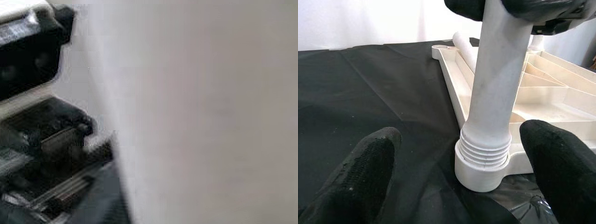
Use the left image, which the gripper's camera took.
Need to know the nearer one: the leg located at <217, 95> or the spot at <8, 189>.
the leg located at <217, 95>
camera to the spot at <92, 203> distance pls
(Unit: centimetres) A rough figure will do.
7 centimetres
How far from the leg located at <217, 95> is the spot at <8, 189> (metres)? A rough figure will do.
0.18 metres
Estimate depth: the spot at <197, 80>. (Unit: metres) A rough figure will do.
0.05 metres
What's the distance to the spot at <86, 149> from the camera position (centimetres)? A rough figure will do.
24 centimetres
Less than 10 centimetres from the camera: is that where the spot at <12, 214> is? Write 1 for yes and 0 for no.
0
